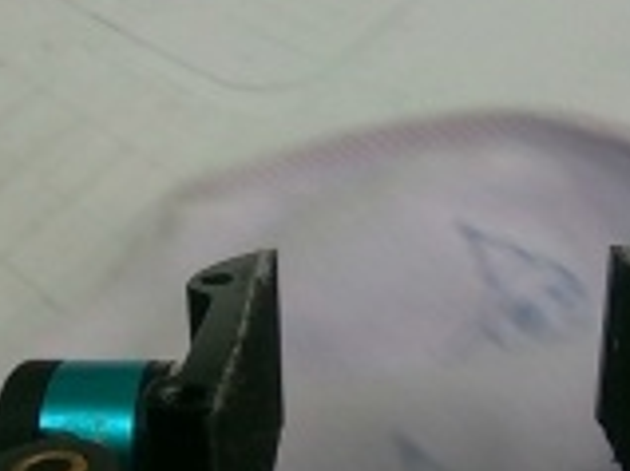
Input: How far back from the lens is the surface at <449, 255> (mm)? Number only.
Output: 214
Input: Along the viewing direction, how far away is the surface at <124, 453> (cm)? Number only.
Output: 7.8
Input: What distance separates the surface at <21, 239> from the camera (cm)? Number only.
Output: 22.2
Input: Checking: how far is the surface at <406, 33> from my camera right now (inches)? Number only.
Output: 10.4
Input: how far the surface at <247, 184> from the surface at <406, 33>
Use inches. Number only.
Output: 2.9
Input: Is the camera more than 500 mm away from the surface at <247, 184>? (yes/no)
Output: no
